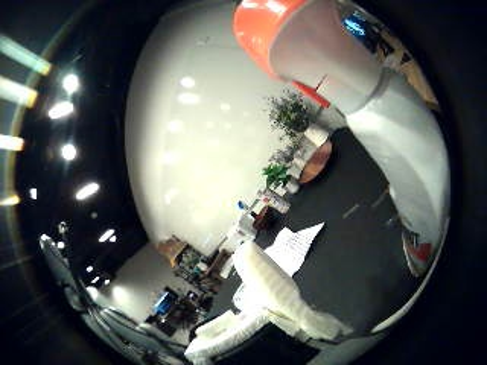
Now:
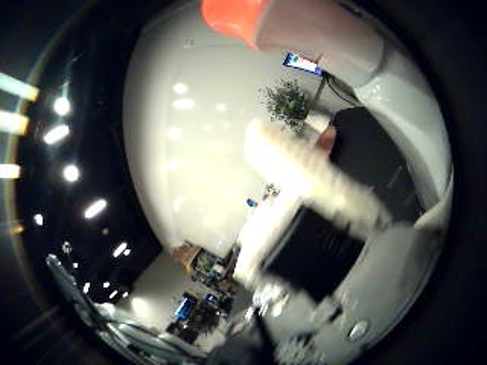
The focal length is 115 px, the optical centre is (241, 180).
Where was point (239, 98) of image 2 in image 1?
[244, 102]
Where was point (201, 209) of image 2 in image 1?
[192, 205]
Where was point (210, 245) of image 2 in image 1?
[197, 242]
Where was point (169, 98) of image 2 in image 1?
[176, 90]
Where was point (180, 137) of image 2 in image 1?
[181, 131]
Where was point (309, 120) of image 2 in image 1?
[308, 133]
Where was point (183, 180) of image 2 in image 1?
[178, 174]
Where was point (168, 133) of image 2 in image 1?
[169, 125]
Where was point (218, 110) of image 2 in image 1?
[222, 109]
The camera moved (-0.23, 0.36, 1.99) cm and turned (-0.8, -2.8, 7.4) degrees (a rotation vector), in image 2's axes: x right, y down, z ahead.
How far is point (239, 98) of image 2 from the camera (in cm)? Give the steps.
Match in image 1: (244, 102)
Lens distortion: too large to triangulate
Estimated depth ≈ 72.6 cm
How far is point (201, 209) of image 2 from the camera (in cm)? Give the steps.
Match in image 1: (192, 205)
Lens distortion: small
Corrected for the turn = (192, 205) rotated by (0.8, 2.8, -7.4) degrees = (202, 208)
Parallax in x = 202 - 201 = 1 px, too small to triangulate
Estimated depth ≈ 150.8 cm
